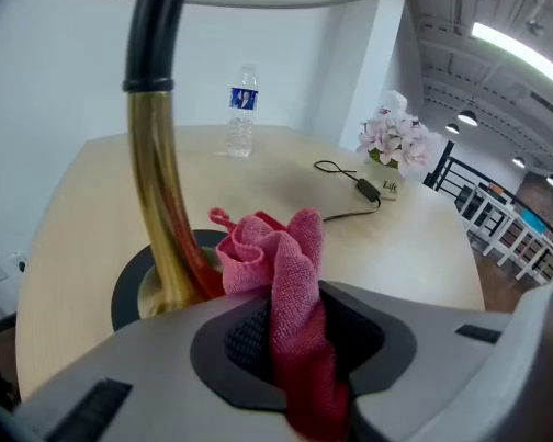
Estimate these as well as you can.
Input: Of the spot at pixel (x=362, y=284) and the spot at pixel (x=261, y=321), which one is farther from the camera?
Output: the spot at pixel (x=362, y=284)
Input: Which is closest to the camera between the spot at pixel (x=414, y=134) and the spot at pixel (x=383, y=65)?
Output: the spot at pixel (x=414, y=134)
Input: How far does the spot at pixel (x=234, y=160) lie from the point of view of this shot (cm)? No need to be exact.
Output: 37 centimeters
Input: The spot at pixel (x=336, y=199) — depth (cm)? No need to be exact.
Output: 31 centimeters
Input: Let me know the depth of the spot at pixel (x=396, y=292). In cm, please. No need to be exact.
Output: 16 centimeters
